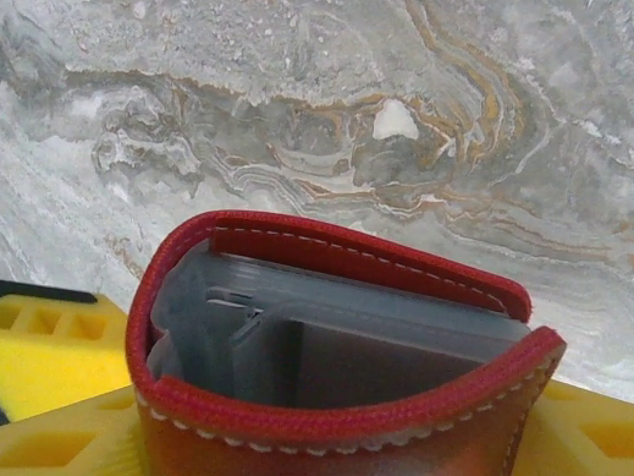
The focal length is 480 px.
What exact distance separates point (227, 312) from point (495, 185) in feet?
0.47

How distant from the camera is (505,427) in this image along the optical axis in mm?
67

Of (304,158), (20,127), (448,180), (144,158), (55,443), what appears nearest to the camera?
(55,443)

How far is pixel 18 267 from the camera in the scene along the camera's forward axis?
0.41 metres

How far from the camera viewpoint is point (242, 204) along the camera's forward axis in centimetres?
26.4

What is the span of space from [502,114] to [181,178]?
0.19 m

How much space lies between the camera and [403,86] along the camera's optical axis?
20.2 centimetres

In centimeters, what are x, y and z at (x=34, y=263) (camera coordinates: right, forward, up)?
(-23.2, 39.8, -2.1)

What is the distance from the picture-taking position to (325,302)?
8.2 centimetres

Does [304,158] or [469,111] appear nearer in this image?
[469,111]

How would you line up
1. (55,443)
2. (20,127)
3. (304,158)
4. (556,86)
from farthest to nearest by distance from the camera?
(20,127) → (304,158) → (556,86) → (55,443)

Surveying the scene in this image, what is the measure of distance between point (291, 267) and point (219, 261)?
13mm

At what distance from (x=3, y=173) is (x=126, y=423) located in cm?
41.1

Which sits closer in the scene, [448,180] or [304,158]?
[448,180]

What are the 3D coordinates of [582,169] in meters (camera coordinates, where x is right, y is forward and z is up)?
(0.097, 0.171, 0.025)

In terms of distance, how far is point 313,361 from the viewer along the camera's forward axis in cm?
8.0

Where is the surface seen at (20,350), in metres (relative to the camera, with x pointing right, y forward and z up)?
(-0.087, 0.142, -0.033)

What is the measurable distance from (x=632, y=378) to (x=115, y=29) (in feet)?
1.07

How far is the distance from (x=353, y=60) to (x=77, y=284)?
0.28m

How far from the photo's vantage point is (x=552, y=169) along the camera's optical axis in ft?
0.58

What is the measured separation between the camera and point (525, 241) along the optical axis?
18.6 cm

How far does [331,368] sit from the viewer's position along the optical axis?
8.1cm
